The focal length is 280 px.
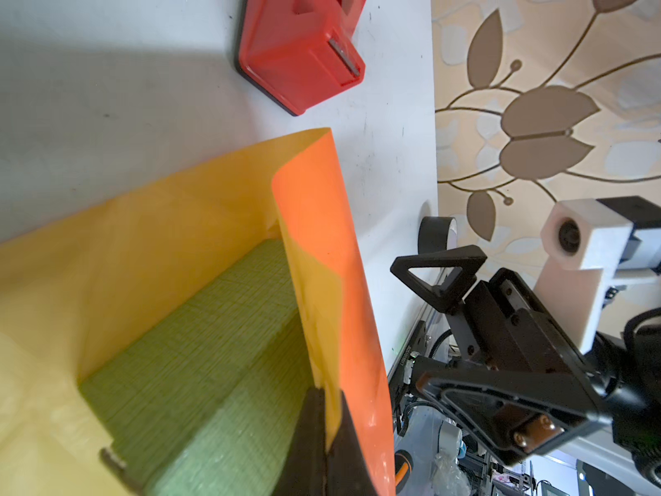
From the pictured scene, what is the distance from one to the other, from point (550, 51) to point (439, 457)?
2.873ft

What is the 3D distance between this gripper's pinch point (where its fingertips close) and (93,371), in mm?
112

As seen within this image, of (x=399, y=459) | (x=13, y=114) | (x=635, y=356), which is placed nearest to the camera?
(x=13, y=114)

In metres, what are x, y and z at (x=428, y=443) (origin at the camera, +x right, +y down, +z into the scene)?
(0.237, 0.442, 0.671)

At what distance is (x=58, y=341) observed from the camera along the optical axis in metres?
0.115

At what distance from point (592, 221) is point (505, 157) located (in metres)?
0.484

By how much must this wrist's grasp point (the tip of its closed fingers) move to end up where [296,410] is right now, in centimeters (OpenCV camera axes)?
(-1.3, 1.7, 2.9)

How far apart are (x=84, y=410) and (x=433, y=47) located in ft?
2.247

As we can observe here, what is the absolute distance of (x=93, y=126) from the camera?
0.118 metres

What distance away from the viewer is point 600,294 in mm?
160

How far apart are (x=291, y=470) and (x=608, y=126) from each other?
65.9 centimetres

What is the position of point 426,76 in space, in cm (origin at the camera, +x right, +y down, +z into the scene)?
(16.4, -27.4, 47.3)

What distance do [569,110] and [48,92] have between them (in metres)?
0.661

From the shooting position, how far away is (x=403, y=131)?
16.09 inches

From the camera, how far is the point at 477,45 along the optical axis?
20.09 inches

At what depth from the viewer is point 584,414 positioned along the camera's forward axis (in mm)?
135

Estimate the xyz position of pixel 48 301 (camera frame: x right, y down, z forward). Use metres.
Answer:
(-0.115, 0.020, 0.111)

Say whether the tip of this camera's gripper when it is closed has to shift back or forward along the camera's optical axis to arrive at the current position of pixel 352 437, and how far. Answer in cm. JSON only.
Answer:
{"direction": "back", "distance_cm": 2.4}

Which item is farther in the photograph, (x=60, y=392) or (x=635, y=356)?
(x=635, y=356)

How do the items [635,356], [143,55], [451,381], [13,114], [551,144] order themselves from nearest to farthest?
[13,114] < [143,55] < [451,381] < [635,356] < [551,144]

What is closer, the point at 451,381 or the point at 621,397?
the point at 451,381

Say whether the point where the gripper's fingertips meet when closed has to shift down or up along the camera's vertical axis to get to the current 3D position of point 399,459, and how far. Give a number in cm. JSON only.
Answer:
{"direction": "down", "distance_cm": 25.0}

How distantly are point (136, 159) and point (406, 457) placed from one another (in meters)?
0.503

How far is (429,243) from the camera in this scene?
1.601 ft

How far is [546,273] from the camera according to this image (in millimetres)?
197

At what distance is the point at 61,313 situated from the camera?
0.115m

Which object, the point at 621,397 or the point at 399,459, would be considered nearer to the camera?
the point at 621,397
